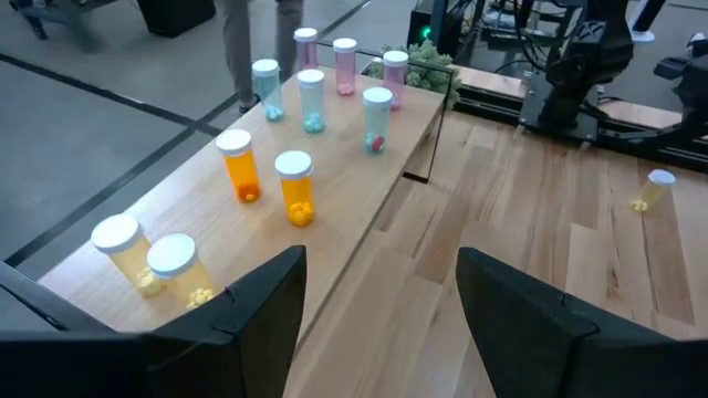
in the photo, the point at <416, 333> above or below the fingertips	below
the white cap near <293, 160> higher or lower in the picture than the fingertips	higher
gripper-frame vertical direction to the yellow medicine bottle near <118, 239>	down
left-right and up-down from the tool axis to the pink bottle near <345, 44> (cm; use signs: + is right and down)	(-2.3, -8.5)
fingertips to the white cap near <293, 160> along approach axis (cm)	16.0
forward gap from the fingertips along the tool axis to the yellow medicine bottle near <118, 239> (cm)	9.4
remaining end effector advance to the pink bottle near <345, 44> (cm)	34.4
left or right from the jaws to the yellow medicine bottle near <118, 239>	left
